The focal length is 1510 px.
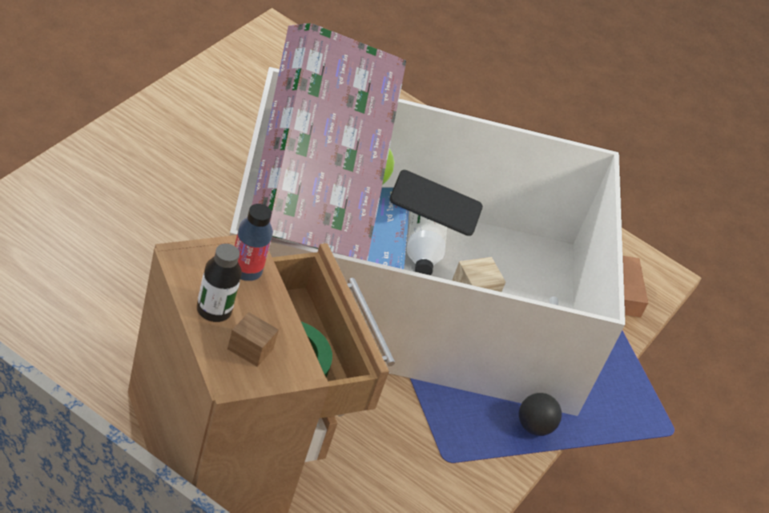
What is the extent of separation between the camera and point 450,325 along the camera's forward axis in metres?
2.286

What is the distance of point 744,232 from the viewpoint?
3.864 m

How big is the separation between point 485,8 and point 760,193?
937mm

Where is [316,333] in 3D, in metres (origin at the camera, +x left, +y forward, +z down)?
(0.093, 2.079, 0.105)

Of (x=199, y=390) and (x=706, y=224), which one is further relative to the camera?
(x=706, y=224)

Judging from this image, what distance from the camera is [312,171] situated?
220.3 centimetres

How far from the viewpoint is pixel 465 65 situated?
13.392 ft

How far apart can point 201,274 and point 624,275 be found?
0.887 m

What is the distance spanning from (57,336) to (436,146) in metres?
0.713

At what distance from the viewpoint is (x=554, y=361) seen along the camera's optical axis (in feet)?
7.620

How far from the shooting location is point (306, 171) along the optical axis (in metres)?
2.196

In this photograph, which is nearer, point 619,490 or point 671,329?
point 619,490

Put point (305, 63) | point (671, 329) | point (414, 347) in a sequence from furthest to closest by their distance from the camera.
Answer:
point (671, 329)
point (414, 347)
point (305, 63)

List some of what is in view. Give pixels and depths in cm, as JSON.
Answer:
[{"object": "phone", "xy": [436, 203], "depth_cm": 242.2}, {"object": "ball", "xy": [540, 414], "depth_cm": 231.0}]

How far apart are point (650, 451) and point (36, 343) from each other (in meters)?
1.516

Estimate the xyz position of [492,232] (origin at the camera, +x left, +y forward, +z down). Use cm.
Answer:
(-18.9, 265.7, -4.3)

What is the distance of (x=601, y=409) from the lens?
242.5 centimetres

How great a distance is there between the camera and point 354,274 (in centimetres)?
223.0
